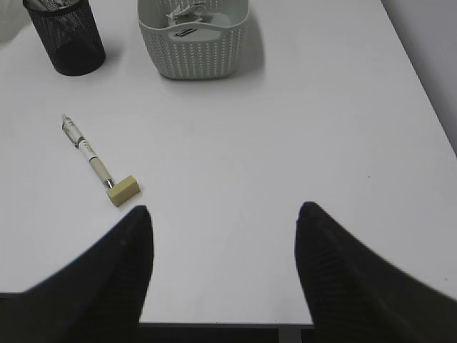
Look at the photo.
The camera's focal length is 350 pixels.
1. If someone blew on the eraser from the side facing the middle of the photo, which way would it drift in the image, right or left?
left
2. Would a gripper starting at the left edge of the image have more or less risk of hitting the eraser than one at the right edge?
more
